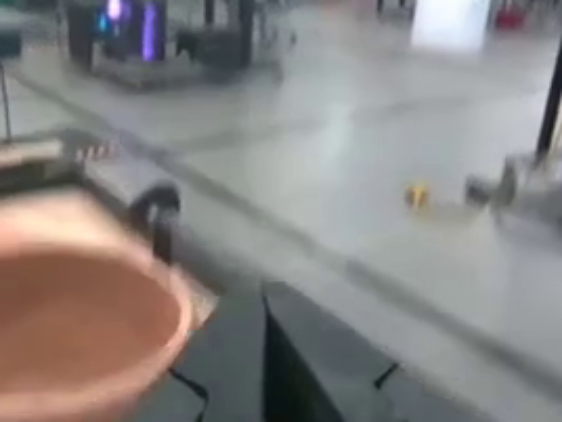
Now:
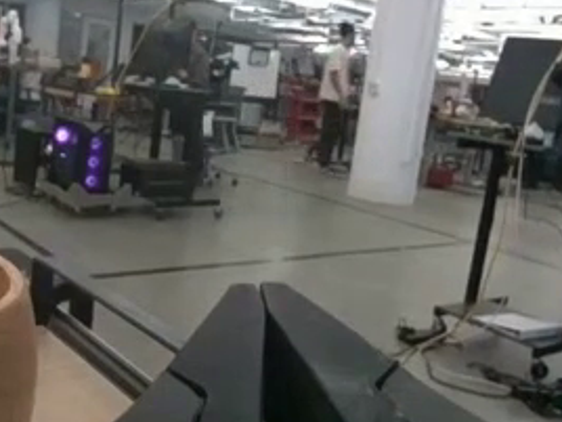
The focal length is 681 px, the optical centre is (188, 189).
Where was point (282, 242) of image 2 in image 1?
[344, 102]
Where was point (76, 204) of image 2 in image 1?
[135, 79]
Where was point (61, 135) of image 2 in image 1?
[113, 9]
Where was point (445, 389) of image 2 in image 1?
[515, 241]
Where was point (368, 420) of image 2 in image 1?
on the gripper
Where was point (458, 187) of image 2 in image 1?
[531, 29]
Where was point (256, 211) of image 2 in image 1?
[317, 70]
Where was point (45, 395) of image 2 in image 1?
hidden
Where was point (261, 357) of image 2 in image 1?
on the gripper
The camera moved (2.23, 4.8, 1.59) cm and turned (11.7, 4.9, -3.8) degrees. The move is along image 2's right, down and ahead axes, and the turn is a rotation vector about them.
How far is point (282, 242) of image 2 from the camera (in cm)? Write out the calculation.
Match in image 1: (344, 102)
Lens distortion: small
Without the rotation = (344, 102) rotated by (-11.7, -4.9, 3.8) degrees = (284, 250)
Shift in y = 250 - 242 = 8 px, too small to triangulate
Depth ≈ 417.7 cm
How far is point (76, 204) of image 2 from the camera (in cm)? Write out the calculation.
Match in image 1: (135, 79)
Lens distortion: small
Without the rotation = (135, 79) rotated by (-11.7, -4.9, 3.8) degrees = (80, 213)
Shift in y = 213 - 204 = 9 px, too small to triangulate
Depth ≈ 439.0 cm
